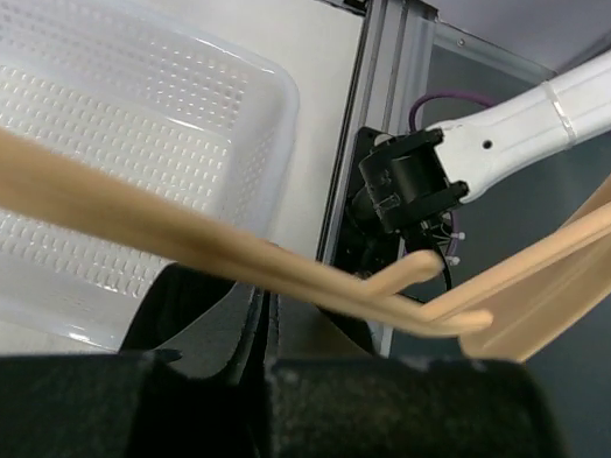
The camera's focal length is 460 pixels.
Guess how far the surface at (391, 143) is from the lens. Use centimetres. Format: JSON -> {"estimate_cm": 38.1}
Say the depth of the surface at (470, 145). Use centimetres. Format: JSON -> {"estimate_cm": 35.6}
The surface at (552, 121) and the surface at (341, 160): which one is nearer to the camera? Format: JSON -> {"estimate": "surface at (552, 121)"}
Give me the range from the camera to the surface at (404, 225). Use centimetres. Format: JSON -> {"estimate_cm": 37.8}
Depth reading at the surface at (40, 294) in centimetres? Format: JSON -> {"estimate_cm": 34.7}
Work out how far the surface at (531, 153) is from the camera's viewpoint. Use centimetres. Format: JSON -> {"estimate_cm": 34.5}
